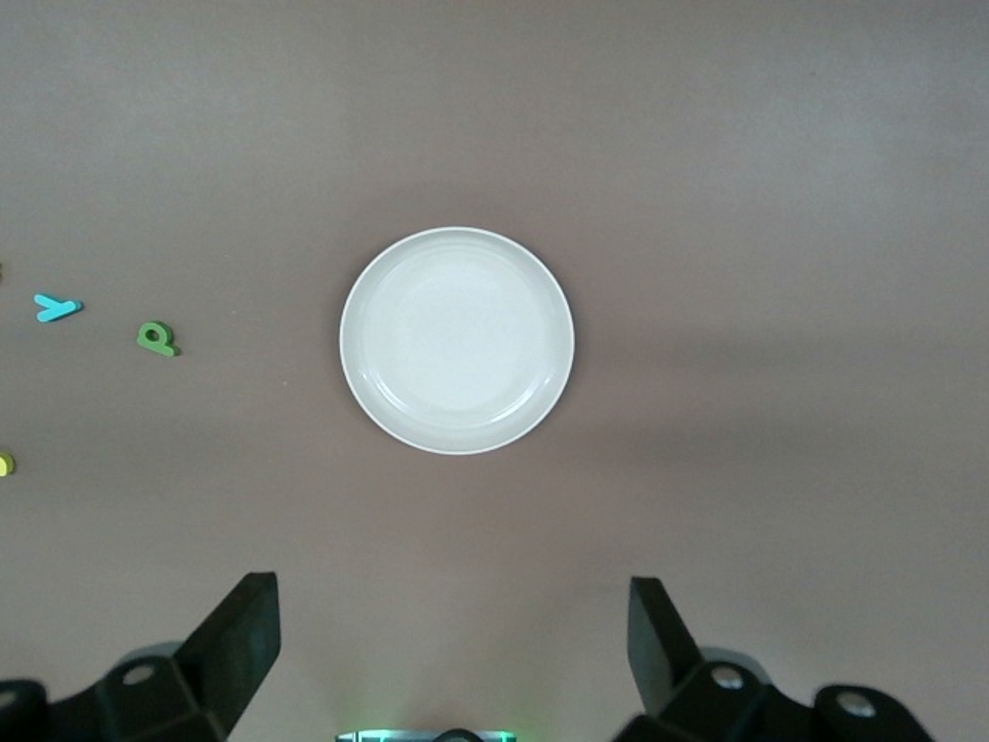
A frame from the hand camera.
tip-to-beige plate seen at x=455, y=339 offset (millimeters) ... 24 to the left, 47 up and 369 forward
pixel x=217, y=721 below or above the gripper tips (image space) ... below
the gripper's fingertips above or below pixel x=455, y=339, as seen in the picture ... below
